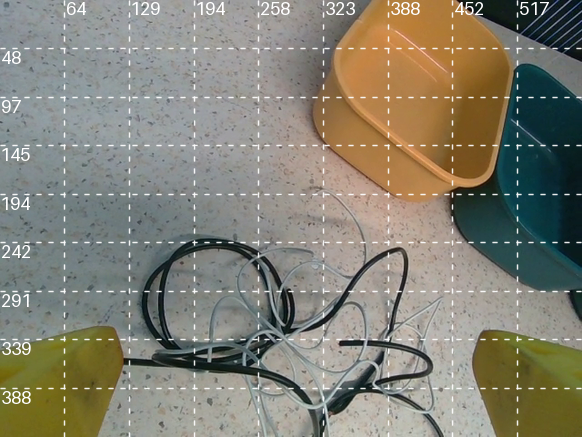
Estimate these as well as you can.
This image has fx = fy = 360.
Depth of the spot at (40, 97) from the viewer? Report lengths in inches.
9.3
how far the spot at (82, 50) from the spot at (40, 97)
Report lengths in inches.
2.0
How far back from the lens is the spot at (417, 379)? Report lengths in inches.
10.5
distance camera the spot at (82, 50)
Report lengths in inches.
10.3
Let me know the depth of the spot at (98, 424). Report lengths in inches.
3.4
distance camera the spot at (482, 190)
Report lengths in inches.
12.0
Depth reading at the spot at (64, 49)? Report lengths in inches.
10.0
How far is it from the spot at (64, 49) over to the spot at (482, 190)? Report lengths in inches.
13.7
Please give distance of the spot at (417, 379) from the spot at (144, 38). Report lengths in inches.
13.6
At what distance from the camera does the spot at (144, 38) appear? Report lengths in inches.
11.3
